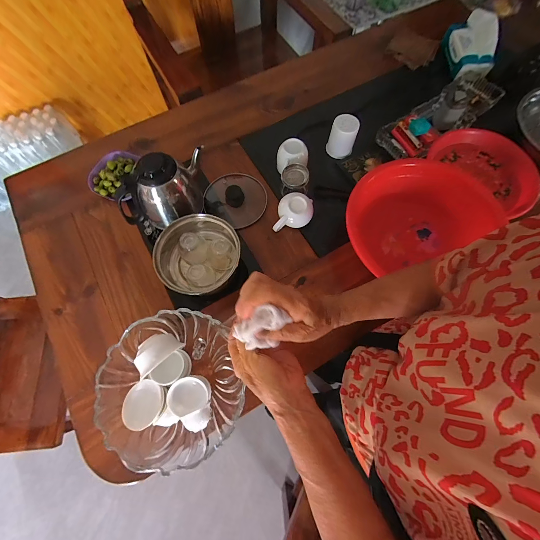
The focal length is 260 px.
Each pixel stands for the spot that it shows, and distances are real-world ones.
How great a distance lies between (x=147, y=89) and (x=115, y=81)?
0.469ft

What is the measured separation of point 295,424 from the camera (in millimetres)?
277

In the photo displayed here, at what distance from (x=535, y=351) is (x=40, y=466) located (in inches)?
62.98

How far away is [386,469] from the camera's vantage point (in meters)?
0.278

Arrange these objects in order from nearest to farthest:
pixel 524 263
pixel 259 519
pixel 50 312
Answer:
pixel 524 263 < pixel 50 312 < pixel 259 519

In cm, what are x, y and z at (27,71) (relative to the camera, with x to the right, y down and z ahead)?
(-104.1, -85.0, 111.2)

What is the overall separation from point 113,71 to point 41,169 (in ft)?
3.161

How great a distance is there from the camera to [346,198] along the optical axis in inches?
24.71

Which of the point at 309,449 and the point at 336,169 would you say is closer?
the point at 309,449

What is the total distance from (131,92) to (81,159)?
3.142 feet

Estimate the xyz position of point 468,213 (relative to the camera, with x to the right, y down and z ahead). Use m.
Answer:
(0.445, -0.126, 0.583)

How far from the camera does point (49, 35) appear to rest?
107.5 cm

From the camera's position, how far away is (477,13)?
68.7 cm

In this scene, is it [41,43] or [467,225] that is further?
[41,43]

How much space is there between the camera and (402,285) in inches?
13.64

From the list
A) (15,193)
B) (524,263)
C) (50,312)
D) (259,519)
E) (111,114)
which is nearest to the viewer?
(524,263)

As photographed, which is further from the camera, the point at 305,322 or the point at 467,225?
the point at 467,225

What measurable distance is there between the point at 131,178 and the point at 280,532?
4.206ft

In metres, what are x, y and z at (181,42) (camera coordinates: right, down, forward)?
(-0.439, -1.133, 1.291)

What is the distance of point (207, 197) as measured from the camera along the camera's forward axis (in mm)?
652

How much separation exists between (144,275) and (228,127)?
1.508 feet

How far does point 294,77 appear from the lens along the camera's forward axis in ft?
2.395

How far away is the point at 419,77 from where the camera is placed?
775 mm
